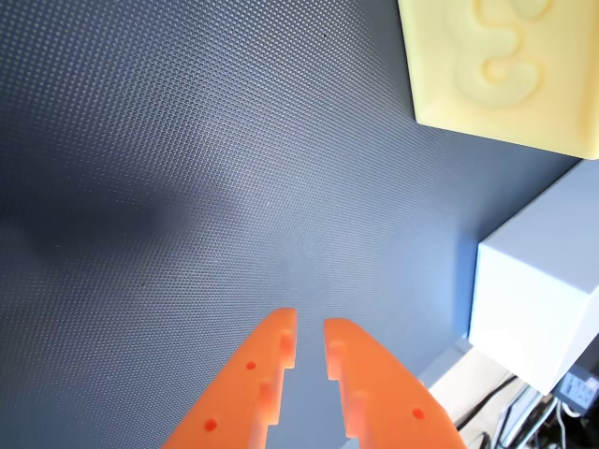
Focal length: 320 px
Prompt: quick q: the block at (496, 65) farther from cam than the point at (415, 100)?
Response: no

